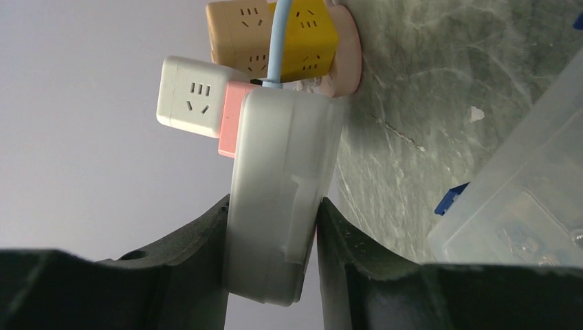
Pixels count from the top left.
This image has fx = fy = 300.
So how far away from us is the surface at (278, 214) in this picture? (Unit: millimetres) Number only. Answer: 107
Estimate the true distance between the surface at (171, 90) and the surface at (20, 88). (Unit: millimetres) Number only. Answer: 258
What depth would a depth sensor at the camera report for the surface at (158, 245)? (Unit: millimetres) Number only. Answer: 85
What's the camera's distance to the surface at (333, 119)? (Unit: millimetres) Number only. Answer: 106
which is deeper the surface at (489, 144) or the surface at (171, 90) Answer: surface at (171, 90)
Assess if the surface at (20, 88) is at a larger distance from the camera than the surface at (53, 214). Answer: Nope
